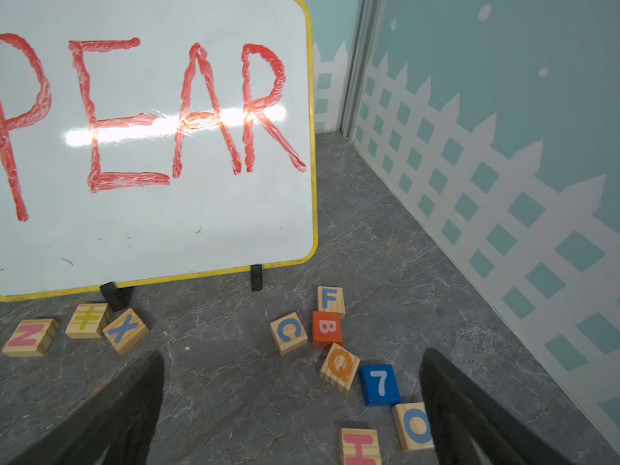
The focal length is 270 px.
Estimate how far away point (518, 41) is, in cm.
28.8
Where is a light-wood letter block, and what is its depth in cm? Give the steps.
Pixel: (29, 341)
Edge pixels: (29, 319), (31, 356)
Size in the image = sqrt((31 - 29)^2 + (356 - 319)^2) = 37 px
Physical size: about 3.4 cm
Distance = focal length * physical size / size in the image = 270 * 3.4 / 37 = 24.8 cm
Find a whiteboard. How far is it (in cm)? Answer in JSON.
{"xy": [209, 220], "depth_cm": 29.8}
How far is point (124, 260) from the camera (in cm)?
28.5
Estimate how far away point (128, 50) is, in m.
0.259
